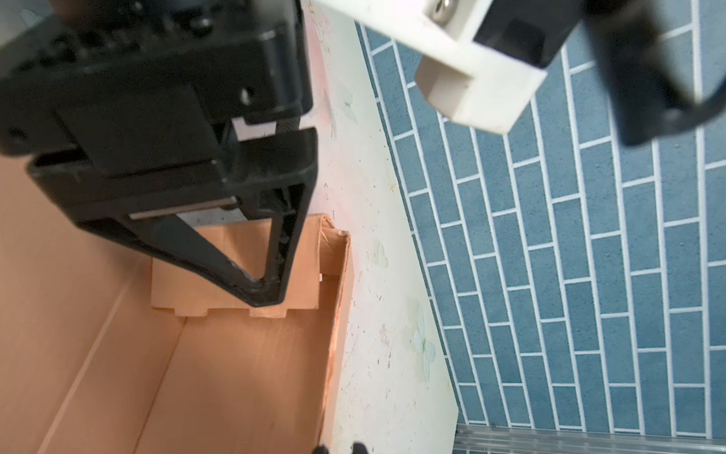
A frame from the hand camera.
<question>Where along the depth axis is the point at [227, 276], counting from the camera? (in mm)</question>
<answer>123 mm.</answer>
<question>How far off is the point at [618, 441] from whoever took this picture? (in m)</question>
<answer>0.605 m.</answer>
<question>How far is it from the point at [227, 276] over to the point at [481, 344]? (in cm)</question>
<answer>62.6 cm.</answer>
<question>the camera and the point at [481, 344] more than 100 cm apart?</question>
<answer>Nope.</answer>
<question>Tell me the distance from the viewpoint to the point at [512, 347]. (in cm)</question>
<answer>63.2 cm.</answer>
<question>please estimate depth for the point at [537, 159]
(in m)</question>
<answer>0.539 m.</answer>
